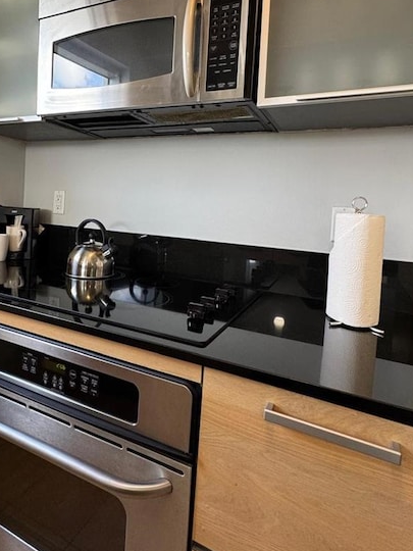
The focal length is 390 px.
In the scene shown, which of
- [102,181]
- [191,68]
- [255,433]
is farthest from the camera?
[102,181]

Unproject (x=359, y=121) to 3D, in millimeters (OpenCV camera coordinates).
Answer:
(450, -458, 1128)

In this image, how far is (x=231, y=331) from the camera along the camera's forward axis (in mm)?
939

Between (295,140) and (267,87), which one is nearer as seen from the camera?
(267,87)

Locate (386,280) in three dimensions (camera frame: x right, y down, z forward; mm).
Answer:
(537, 3, 1223)

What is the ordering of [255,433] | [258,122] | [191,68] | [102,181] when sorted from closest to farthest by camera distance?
[255,433]
[191,68]
[258,122]
[102,181]

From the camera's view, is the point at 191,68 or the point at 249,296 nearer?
the point at 191,68

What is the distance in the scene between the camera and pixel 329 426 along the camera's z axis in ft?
2.32

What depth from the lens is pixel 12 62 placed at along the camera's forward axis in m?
1.33

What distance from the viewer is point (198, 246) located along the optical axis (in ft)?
4.83

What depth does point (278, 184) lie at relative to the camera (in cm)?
133

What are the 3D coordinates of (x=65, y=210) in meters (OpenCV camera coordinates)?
(-0.65, -0.30, 1.74)

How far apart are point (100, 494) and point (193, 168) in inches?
41.1

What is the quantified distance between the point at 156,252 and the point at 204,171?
37cm

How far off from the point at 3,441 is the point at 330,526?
0.85 m

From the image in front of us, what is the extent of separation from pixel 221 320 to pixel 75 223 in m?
1.02

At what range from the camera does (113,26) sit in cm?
104

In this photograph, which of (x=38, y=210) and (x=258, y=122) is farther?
(x=38, y=210)

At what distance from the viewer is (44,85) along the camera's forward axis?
3.90 feet

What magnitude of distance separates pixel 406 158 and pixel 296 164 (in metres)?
0.32

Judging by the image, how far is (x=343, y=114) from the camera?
1.06 meters

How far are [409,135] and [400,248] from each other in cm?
34

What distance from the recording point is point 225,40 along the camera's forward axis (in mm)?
940
